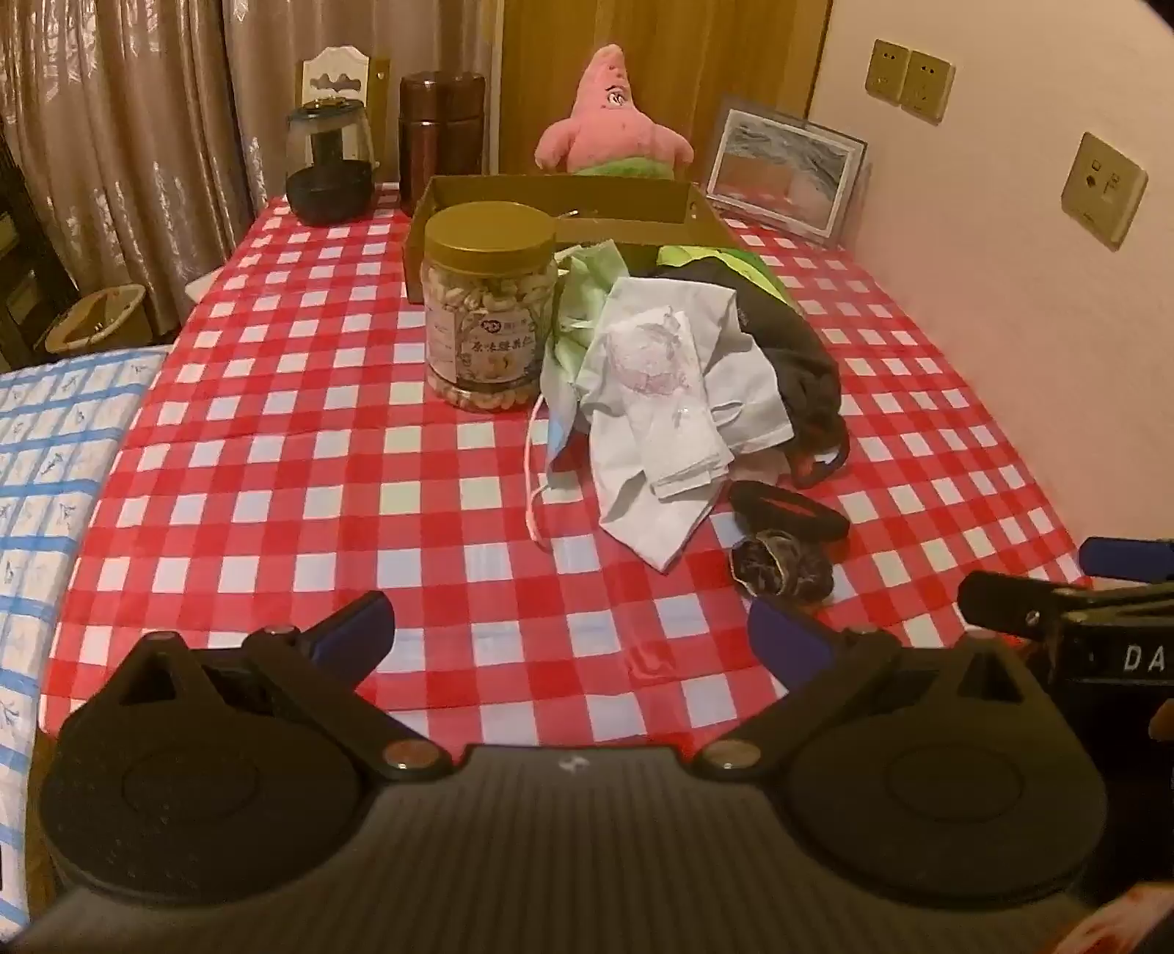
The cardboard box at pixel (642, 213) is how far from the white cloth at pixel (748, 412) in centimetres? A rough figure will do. That's roughly 43 cm.
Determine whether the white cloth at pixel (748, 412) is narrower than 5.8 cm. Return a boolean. False
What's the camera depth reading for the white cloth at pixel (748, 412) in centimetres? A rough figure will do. Looks like 35 cm.
